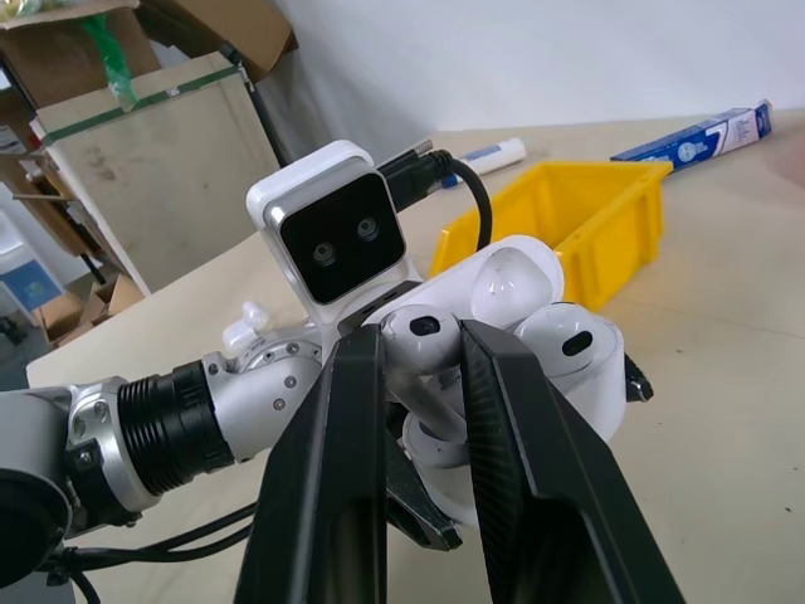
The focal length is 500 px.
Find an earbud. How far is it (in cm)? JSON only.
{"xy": [560, 332], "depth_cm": 11.2}
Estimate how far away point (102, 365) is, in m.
0.582
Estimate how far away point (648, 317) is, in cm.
34.4
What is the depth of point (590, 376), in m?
0.109
